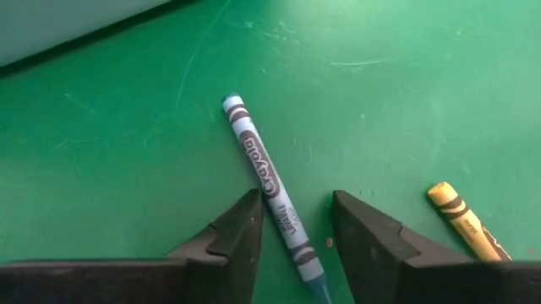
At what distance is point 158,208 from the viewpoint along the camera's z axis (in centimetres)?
10.1

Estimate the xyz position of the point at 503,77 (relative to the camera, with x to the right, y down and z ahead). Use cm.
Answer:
(9.5, -3.2, 11.1)

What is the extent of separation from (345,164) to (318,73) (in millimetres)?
40

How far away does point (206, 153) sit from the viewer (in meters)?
0.106

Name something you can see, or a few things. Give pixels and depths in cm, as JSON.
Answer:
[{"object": "yellow crayon", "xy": [465, 224], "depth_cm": 9.6}, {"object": "blue crayon", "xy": [266, 172], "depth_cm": 10.2}]

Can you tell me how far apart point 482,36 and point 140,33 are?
0.491 ft

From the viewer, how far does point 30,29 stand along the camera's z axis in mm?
109

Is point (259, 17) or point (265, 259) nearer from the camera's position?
point (265, 259)

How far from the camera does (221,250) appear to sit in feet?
0.200

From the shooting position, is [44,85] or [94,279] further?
[44,85]

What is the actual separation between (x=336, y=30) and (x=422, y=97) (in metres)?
0.046

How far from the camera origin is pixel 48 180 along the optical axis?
104 millimetres

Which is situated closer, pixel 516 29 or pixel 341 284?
pixel 341 284

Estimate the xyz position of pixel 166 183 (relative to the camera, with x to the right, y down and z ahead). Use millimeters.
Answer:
(-40, 11, 103)

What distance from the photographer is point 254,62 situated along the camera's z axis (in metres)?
0.116

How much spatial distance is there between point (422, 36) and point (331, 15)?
0.040 metres

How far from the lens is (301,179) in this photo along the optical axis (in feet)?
0.338

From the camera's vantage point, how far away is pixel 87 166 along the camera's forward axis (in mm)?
105
